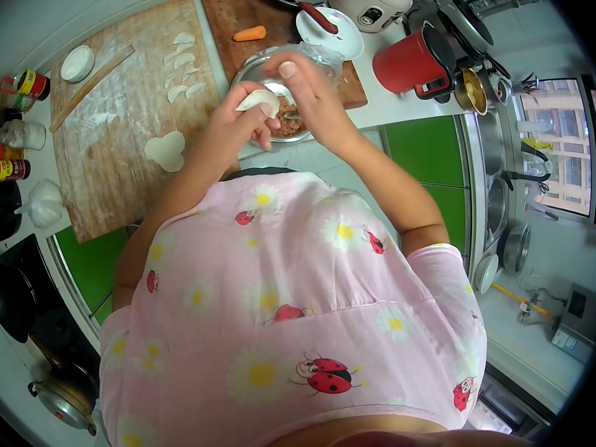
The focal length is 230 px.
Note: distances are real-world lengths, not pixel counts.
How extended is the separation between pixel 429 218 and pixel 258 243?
249 millimetres

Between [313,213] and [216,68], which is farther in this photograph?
[216,68]

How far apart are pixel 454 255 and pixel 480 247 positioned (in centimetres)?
90.7

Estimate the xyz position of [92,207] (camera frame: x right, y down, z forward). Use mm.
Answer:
(-487, -31, 381)

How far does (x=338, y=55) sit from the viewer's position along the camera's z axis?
0.367m

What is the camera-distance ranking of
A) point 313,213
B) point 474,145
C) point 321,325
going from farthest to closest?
point 474,145 > point 313,213 > point 321,325

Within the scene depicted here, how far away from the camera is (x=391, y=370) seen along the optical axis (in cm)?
13.7

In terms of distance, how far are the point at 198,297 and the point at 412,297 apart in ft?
0.677

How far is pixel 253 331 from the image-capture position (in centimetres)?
16.9

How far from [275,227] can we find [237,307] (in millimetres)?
128

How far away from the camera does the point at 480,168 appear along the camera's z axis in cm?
76.0

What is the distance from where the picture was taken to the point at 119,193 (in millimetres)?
400

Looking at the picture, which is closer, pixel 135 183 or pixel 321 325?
pixel 321 325

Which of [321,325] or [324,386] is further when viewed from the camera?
[321,325]

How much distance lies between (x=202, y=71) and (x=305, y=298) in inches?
20.02

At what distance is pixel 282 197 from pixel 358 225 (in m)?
0.117

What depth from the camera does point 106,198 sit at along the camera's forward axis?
39.0 cm

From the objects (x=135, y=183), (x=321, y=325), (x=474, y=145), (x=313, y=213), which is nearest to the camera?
(x=321, y=325)

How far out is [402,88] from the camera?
21.38 inches

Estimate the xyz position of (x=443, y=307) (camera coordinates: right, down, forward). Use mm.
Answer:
(148, 84, 185)

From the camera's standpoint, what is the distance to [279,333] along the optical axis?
16.9 cm

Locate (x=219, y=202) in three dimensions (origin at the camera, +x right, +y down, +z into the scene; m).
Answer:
(-0.109, -0.029, 0.306)

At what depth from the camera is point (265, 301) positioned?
198 millimetres
